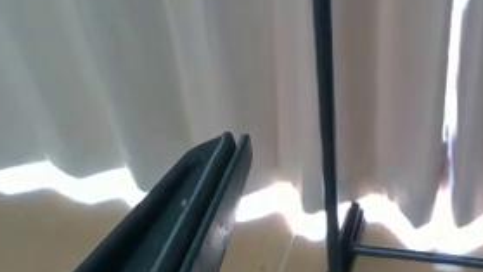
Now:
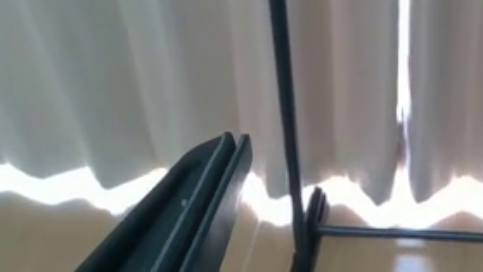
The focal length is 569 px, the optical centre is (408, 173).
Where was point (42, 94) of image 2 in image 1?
[83, 94]
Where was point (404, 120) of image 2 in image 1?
[449, 138]
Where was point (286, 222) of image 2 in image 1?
[320, 238]
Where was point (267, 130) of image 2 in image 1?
[305, 141]
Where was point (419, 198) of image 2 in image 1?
[461, 221]
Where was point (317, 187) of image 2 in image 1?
[355, 204]
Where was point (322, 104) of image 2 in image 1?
[364, 118]
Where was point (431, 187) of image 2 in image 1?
[474, 211]
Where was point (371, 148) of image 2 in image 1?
[413, 165]
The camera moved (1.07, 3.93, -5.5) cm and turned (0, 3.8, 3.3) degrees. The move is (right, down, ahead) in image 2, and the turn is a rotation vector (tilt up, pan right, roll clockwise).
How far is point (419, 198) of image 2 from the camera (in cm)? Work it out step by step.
Match in image 1: (461, 221)
Lens distortion: small
With the camera's turn undone = (461, 221) rotated by (0, -3.8, -3.3) degrees = (426, 219)
Disparity in y = 219 - 198 = 21 px
Pixels from centre = 219 - 173 = 46 px
Depth = (focal length × move down - pixels from centre × move ahead) / disparity = (569 × 3.93 - 46 × (-5.5)) / 21 = (2236.17 - (-253)) / 21 = 2489.17 / 21 = 118.5 cm
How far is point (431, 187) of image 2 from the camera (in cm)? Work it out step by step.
Match in image 1: (474, 211)
Lens distortion: small
With the camera's turn undone = (474, 211) rotated by (0, -3.8, -3.3) degrees = (438, 208)
Disparity in y = 208 - 187 = 21 px
Pixels from centre = 208 - 173 = 35 px
Depth = (focal length × move down - pixels from centre × move ahead) / disparity = (569 × 3.93 - 35 × (-5.5)) / 21 = (2236.17 - (-192.5)) / 21 = 2428.67 / 21 = 115.7 cm
